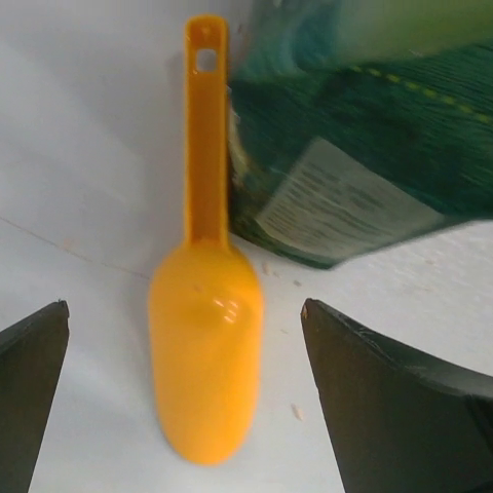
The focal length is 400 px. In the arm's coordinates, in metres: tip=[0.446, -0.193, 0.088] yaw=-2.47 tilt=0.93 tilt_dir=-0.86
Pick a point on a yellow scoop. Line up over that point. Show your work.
Yellow scoop: pixel (205, 295)
Where the gripper would land: (193, 287)
Offset right in the picture ≈ 0.005 m
Offset up in the picture ≈ -0.003 m
Picture right, in the arm's axes = (cos(yaw), sin(yaw)) = (cos(-2.47), sin(-2.47)) = (-0.783, -0.622)
Picture up, in the arm's axes = (-sin(yaw), cos(yaw)) = (0.622, -0.783)
Move = offset right × picture right + offset up × picture up = 0.005 × (-0.783, -0.622) + (-0.003) × (0.622, -0.783) = (-0.006, -0.001) m
Target = tip + move = (0.446, -0.193) + (-0.006, -0.001) = (0.440, -0.194) m
Length of the move = √((-0.006)² + (-0.001)²) = 0.006 m
Lined up before the move (within 0.02 m)? 0.006 < 0.02, so yes
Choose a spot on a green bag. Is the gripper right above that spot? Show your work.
Green bag: pixel (373, 118)
Where the gripper would land: (193, 287)
Offset right in the picture ≈ 0.052 m
Offset up in the picture ≈ 0.049 m
Picture right, in the arm's axes = (cos(yaw), sin(yaw)) = (cos(-2.47), sin(-2.47)) = (-0.783, -0.622)
Picture up, in the arm's axes = (-sin(yaw), cos(yaw)) = (0.622, -0.783)
Move = offset right × picture right + offset up × picture up = 0.052 × (-0.783, -0.622) + 0.049 × (0.622, -0.783) = (-0.010, -0.071) m
Target = tip + move = (0.446, -0.193) + (-0.010, -0.071) = (0.436, -0.264) m
Length of the move = √((-0.010)² + (-0.071)²) = 0.072 m
Lined up (within 0.02 m)? 0.072 ≥ 0.02, so no
